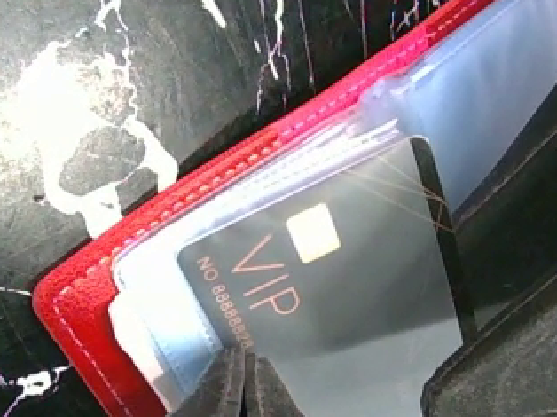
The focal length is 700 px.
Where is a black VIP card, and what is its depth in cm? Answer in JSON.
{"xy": [345, 265], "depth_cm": 14.2}
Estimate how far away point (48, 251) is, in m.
0.123
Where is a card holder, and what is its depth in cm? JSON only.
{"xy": [396, 96], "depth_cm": 14.5}
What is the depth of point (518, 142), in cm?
14.6
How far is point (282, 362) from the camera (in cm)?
14.5
